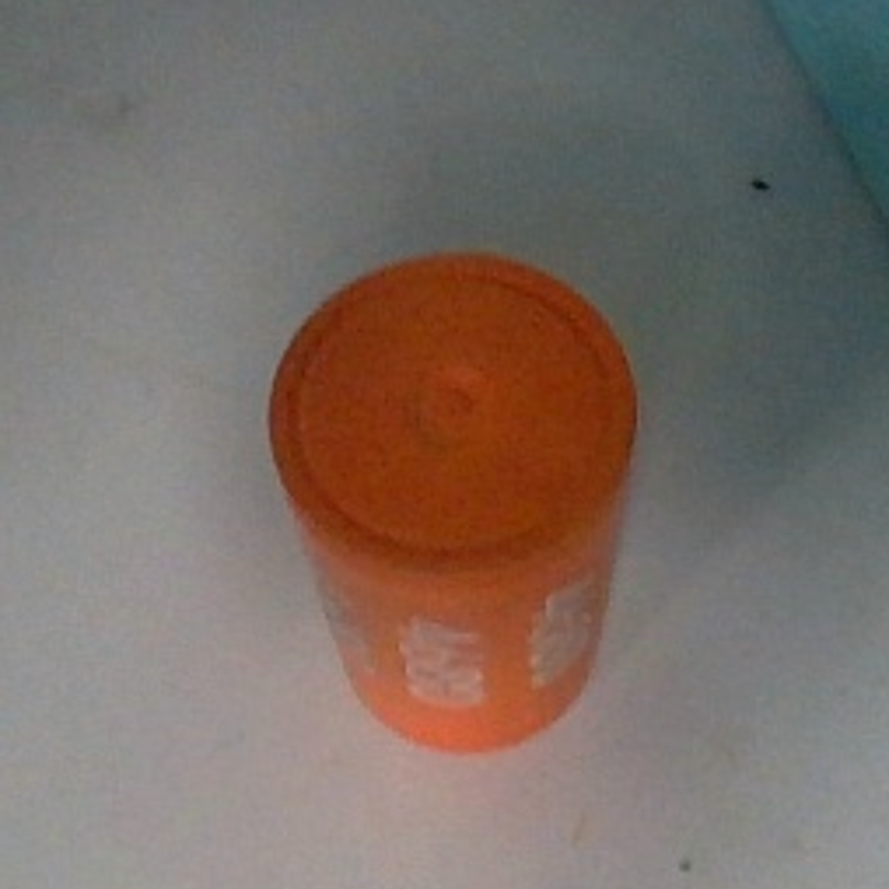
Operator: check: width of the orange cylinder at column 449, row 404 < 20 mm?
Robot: no
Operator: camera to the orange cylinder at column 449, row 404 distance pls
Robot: about 174 mm
